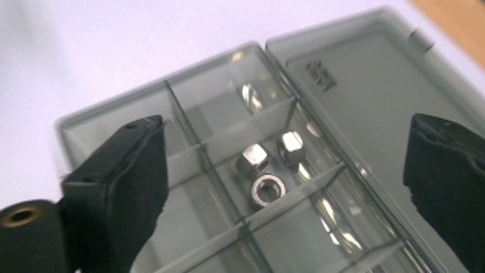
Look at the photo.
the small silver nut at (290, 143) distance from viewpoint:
21.8 cm.
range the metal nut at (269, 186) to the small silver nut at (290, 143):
3.1 cm.
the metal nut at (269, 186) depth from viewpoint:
21.0 cm.
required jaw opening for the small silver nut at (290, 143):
1.6 cm.
